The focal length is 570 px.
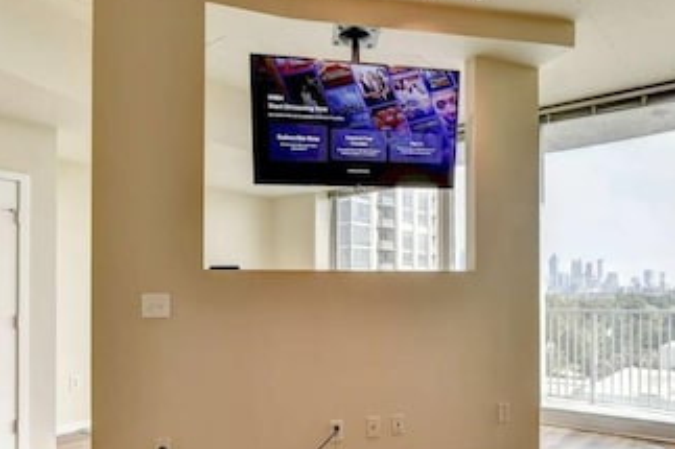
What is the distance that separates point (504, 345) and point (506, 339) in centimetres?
4

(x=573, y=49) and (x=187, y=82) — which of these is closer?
(x=187, y=82)

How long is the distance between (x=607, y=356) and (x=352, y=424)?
2.72 meters

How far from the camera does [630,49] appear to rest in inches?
152

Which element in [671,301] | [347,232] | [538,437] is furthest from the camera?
[347,232]

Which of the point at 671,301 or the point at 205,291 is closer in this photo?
the point at 205,291

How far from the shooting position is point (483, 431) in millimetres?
3488

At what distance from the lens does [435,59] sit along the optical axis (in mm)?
3894

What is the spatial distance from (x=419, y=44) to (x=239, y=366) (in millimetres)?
2224

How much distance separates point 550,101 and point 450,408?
9.41ft

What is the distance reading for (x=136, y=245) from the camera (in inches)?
115

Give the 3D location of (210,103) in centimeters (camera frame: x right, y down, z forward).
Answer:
(-97, -92, 477)

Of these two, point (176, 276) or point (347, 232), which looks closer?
point (176, 276)

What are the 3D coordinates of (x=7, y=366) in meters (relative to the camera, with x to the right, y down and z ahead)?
(-2.23, 1.00, 4.06)

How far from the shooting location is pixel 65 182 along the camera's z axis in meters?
5.31

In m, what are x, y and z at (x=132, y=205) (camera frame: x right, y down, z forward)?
(-0.98, -0.07, 2.94)

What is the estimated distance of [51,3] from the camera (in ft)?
12.3

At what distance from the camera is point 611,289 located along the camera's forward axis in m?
4.66

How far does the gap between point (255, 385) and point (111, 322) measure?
2.58 ft

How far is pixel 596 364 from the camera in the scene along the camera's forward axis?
4739 millimetres

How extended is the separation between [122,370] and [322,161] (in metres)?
1.50

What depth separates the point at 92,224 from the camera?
9.49ft

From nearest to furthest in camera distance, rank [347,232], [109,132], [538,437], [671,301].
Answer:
[109,132]
[538,437]
[671,301]
[347,232]
